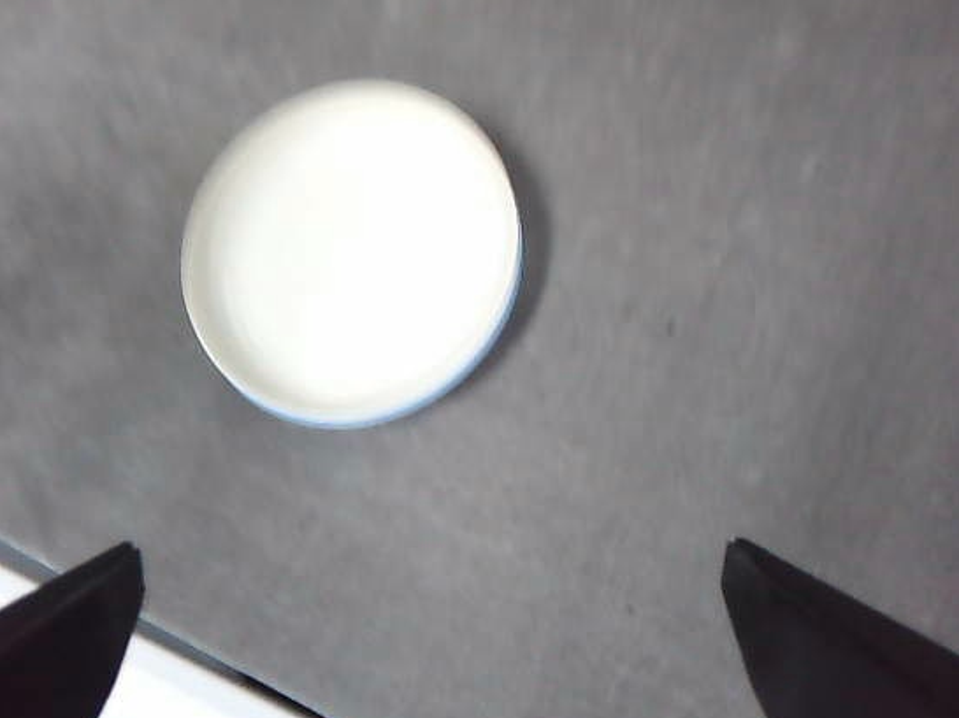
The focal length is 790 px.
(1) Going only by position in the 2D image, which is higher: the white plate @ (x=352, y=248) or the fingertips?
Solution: The white plate @ (x=352, y=248) is higher in the 2D image.
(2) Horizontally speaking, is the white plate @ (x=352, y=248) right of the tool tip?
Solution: no
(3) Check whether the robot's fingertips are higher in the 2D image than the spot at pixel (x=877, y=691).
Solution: Yes.
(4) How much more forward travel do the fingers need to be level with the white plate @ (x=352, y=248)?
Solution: It's 37.2 cm.
